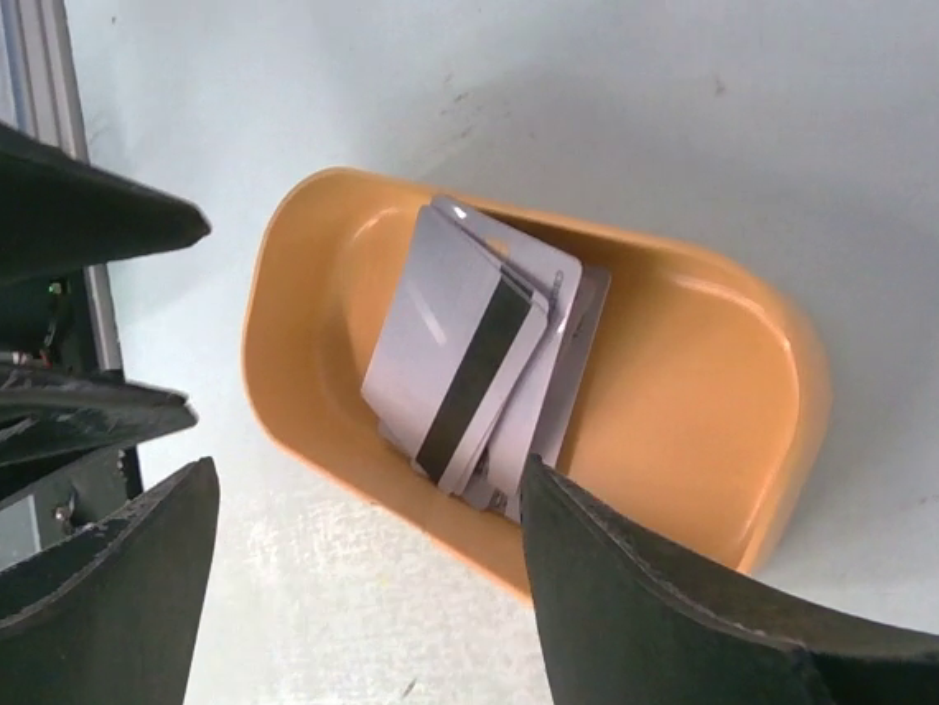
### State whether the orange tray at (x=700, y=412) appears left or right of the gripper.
I'd say right.

